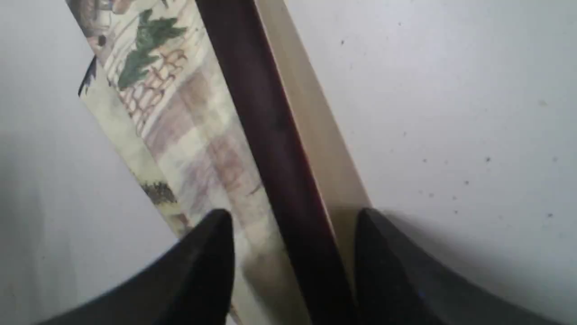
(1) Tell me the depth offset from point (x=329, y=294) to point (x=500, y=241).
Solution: roughly -22 mm
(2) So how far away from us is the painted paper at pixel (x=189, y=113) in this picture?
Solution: roughly 132 mm
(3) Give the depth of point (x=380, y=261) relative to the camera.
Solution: roughly 92 mm
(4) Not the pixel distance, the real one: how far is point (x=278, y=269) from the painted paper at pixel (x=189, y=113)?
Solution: roughly 56 mm
